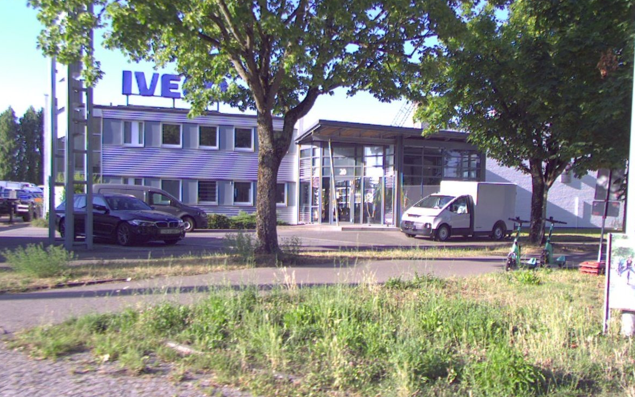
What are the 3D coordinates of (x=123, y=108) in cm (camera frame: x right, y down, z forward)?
(-986, -439, 2738)

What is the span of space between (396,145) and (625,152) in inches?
642

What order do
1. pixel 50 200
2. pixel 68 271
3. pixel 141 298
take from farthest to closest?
1. pixel 50 200
2. pixel 68 271
3. pixel 141 298

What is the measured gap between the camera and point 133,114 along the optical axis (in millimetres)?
27586

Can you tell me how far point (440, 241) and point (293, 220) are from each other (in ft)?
39.0

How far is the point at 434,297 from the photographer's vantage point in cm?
778

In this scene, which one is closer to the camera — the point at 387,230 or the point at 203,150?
the point at 387,230

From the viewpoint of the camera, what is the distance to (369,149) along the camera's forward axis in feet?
89.7

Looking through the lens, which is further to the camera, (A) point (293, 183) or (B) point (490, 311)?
(A) point (293, 183)

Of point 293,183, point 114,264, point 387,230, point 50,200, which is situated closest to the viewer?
point 114,264

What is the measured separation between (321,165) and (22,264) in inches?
797

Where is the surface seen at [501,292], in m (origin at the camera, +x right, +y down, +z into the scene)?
(3.01, 1.49, 8.80)

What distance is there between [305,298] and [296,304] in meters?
0.27

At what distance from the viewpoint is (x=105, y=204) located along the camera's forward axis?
15798 mm

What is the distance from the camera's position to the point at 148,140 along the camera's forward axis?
27.8 m

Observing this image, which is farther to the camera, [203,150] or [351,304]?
[203,150]

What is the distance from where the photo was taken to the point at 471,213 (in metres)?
22.2

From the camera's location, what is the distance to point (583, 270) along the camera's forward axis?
11.4 meters

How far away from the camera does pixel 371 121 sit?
80.1ft

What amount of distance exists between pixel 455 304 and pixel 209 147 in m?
23.2

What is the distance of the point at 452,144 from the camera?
87.4ft

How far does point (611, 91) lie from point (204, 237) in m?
12.4

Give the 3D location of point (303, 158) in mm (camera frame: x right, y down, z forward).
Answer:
(-772, -2135, 30278)
